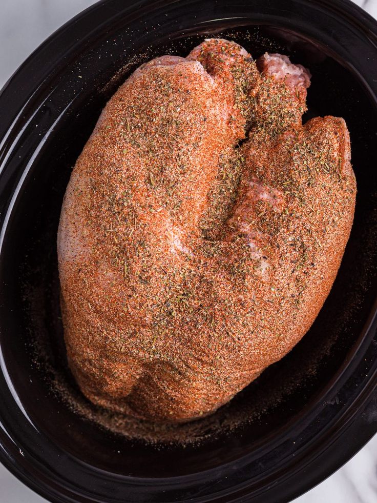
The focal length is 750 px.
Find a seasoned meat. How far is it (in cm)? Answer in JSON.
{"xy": [199, 231], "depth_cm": 47.3}
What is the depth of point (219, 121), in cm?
46.8
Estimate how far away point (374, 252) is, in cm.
50.5
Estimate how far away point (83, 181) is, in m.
0.470
